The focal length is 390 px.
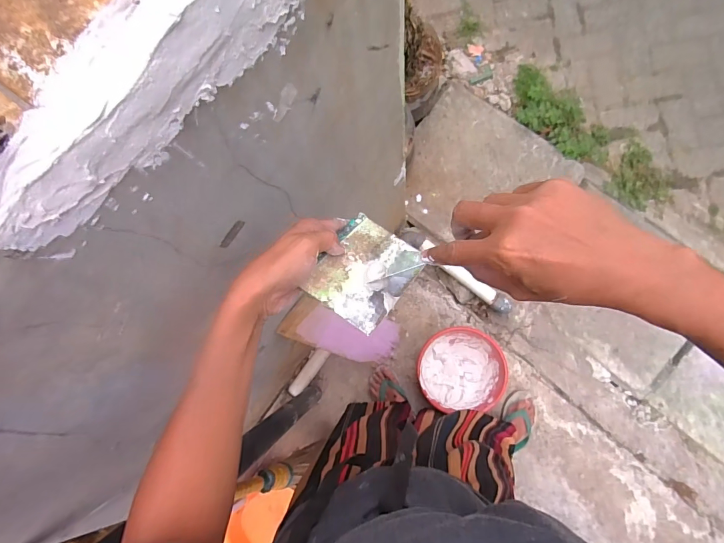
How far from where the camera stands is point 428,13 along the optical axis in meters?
1.451

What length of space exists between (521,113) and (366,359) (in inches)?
37.60

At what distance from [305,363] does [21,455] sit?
90.2 cm

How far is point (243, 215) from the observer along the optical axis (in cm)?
39.1

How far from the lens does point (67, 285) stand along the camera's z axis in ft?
0.832

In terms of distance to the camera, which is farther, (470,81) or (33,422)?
(470,81)

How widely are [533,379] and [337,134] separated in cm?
100.4

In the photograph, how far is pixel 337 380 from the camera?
1222 millimetres

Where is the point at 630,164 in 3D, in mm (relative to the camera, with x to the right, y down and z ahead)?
(911, -363, 1332)

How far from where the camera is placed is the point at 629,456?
1.118 metres

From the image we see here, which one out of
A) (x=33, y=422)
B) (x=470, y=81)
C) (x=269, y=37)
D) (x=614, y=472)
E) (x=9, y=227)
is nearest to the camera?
(x=9, y=227)

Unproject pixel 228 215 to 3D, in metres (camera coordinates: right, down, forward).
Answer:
(-0.125, -0.053, 0.367)

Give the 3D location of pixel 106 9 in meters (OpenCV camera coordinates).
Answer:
(-0.137, -0.140, 0.210)

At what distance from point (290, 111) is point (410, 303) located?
0.938 m

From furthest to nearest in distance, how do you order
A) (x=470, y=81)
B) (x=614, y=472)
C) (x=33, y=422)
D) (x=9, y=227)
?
(x=470, y=81)
(x=614, y=472)
(x=33, y=422)
(x=9, y=227)

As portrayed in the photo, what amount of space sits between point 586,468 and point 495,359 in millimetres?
395

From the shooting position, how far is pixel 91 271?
266 mm

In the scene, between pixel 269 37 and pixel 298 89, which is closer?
pixel 269 37

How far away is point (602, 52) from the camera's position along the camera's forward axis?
1.364 metres

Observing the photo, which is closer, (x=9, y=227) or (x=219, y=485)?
(x=9, y=227)

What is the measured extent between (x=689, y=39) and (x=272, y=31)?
1669 millimetres

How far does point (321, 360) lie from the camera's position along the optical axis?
1209 mm

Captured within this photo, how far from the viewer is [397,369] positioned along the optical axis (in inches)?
47.67
